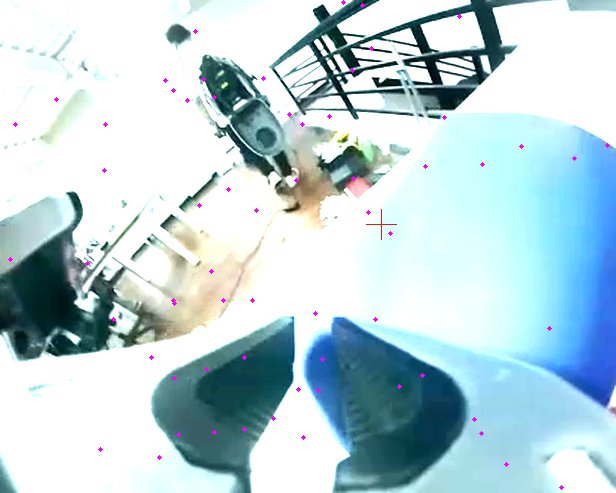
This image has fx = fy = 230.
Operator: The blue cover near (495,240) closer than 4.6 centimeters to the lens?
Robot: No
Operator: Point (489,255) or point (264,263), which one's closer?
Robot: point (489,255)
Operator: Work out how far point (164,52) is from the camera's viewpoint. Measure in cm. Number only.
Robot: 258
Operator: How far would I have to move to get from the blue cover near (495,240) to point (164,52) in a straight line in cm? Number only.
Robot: 465
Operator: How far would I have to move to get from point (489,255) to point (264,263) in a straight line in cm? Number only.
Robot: 156
